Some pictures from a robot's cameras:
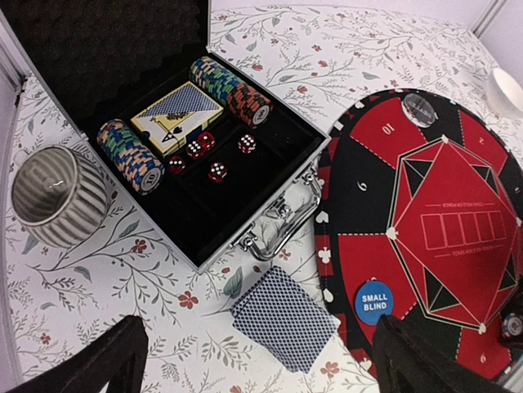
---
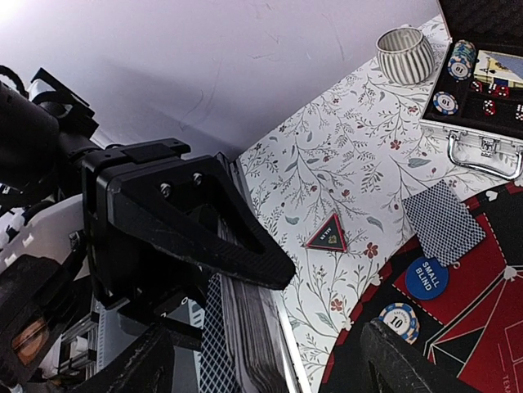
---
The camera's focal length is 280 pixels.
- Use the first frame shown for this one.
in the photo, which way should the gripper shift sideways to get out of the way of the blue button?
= left
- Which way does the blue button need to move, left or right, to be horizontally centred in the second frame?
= left
